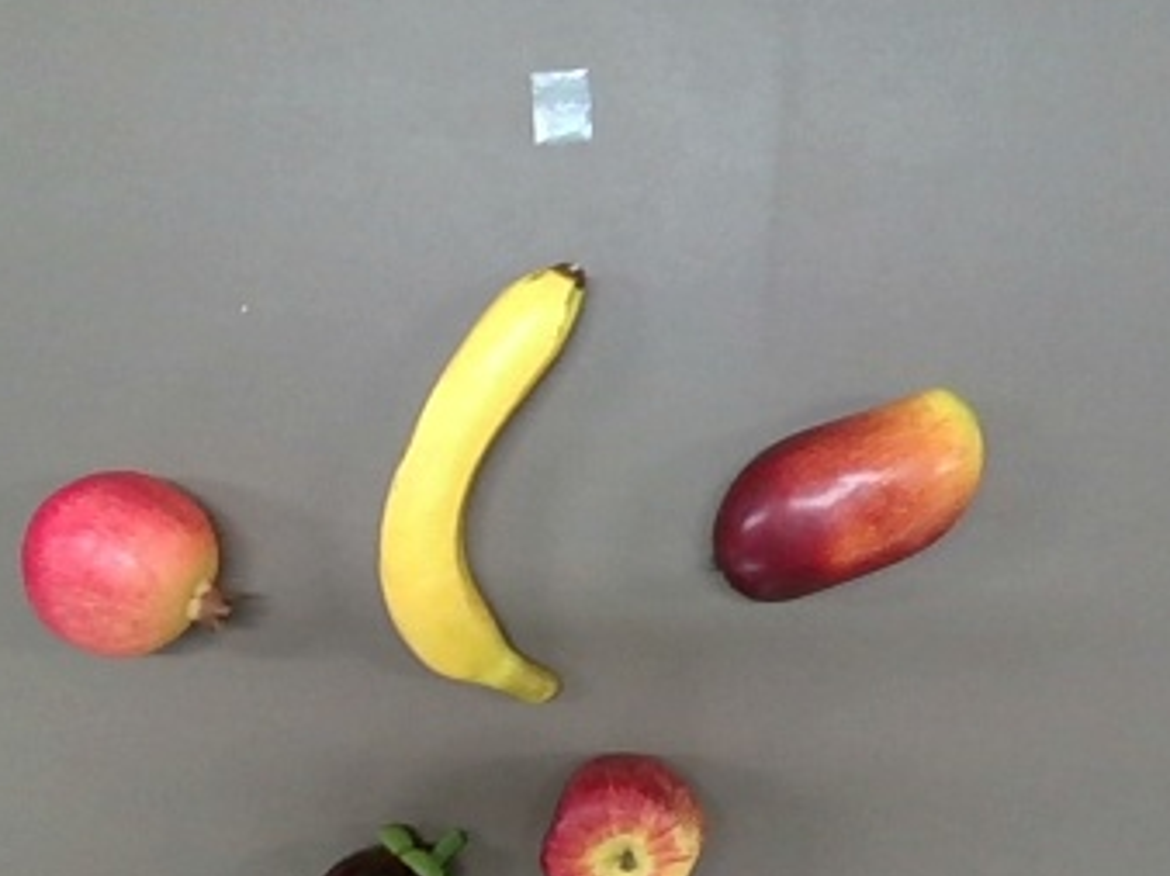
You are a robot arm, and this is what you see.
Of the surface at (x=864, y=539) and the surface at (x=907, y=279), the surface at (x=907, y=279) is lower.
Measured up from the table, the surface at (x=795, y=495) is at 54 millimetres.
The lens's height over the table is 590 millimetres.
